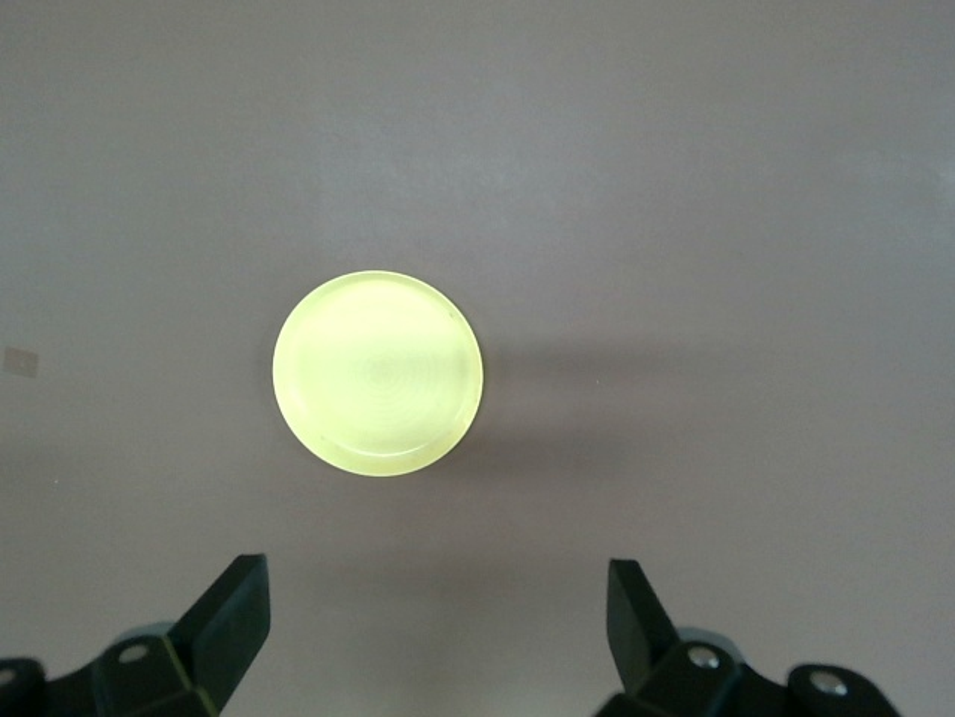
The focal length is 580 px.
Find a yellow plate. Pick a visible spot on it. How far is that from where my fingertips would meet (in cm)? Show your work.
Where the fingertips would meet: pixel (443, 571), depth ≈ 16.4 cm
Yellow plate: pixel (376, 365), depth ≈ 52.5 cm
Forward = object depth − fingertip depth = 52.5 − 16.4 = 36.1 cm
Right of the fingertips ≈ -8.4 cm
Down from the fingertips ≈ -5.6 cm
Distance = √(forward² + right² + down²) = √(36.1² + (-8.4)² + (-5.6)²) = 37.5 cm
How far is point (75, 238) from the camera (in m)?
0.507
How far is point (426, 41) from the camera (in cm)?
48.2
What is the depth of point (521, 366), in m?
0.530
